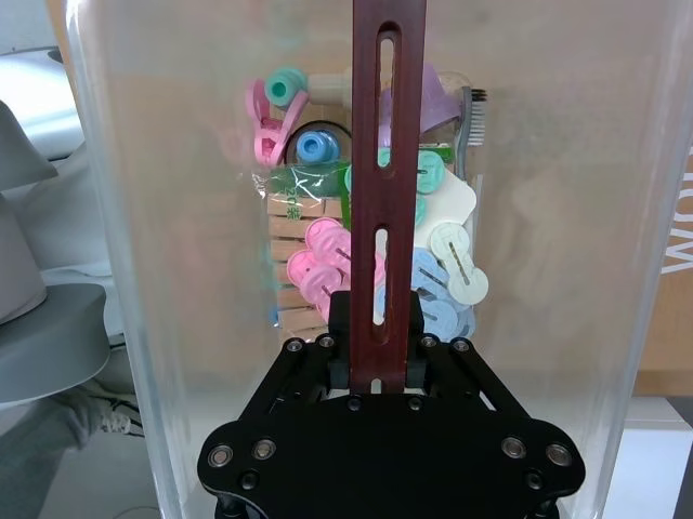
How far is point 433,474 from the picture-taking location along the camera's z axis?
103 mm

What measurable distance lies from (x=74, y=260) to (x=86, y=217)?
0.207 ft

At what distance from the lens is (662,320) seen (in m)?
0.358

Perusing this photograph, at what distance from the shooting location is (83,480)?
4.065 ft

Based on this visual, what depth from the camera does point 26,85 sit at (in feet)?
1.877

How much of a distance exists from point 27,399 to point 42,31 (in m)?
0.701

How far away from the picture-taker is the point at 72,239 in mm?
537

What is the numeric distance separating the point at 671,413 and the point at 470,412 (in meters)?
0.373

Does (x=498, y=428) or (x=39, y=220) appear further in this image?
(x=39, y=220)

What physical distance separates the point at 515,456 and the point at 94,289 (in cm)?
48.5

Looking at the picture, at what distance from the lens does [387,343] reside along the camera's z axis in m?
0.143

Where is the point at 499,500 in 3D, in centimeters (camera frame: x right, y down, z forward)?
(3.6, 5.5, 9.7)

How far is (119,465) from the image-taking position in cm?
121.1

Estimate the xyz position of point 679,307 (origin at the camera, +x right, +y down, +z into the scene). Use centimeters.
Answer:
(28.1, 4.0, 35.2)

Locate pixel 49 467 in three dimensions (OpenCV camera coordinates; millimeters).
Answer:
(-622, 439, 888)

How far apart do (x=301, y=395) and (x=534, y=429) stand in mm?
70

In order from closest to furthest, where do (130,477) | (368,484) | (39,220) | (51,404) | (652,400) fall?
(368,484)
(652,400)
(39,220)
(51,404)
(130,477)

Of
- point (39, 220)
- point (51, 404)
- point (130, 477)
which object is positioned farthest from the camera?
point (130, 477)

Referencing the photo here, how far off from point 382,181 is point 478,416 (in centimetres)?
7.3

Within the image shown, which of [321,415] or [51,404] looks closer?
[321,415]

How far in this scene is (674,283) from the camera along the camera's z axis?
346 mm

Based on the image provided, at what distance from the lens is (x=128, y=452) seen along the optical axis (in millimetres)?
1191

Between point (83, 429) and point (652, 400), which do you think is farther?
point (83, 429)
